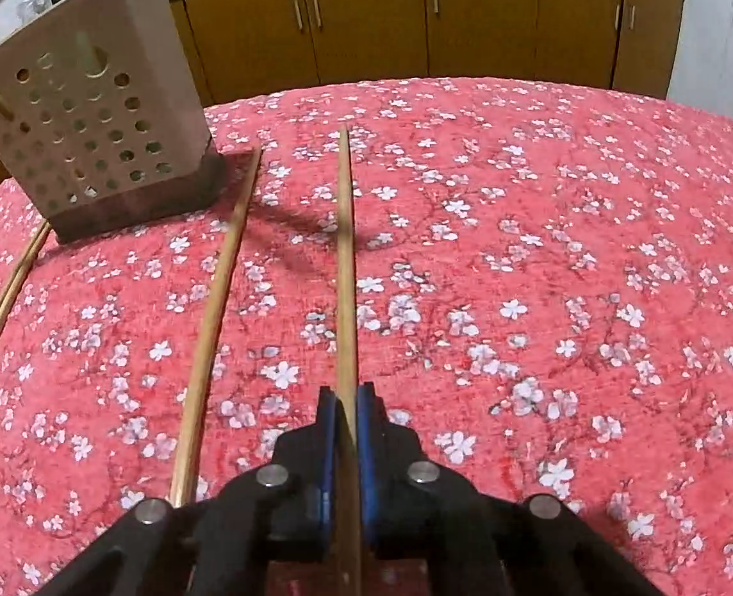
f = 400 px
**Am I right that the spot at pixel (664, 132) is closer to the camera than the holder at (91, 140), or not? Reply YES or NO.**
NO

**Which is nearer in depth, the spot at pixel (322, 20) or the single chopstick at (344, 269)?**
The closer one is the single chopstick at (344, 269).

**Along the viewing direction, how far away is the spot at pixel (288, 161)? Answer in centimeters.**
23.1 cm, roughly.

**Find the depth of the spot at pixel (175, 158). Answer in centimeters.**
Somewhere near 18.5 cm.

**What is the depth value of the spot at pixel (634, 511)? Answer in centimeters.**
The camera is 9.4 cm from the spot at pixel (634, 511).

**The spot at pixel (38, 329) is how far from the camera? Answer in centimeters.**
Depth: 16.3 cm.

